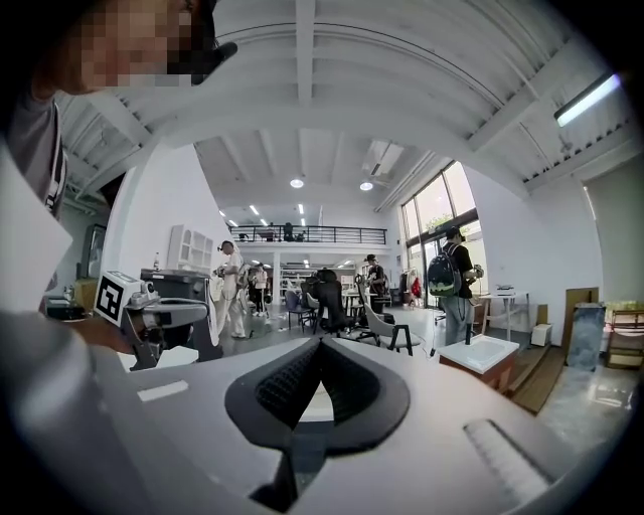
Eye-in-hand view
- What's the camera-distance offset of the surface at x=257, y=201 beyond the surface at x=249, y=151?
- The gap is 177 cm.
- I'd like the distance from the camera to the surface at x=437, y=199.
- Somewhere near 425 cm.
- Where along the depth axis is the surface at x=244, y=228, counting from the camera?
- Depth: 697 cm.
